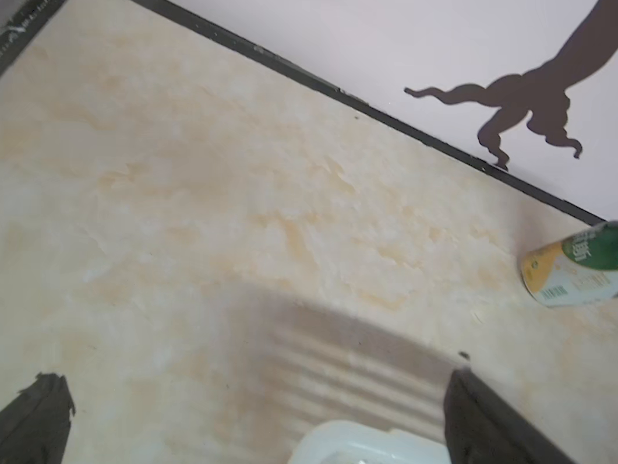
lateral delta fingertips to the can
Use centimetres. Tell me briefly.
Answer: Should be 34.2 cm to the right.
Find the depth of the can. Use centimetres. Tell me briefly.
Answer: 36.6 cm.
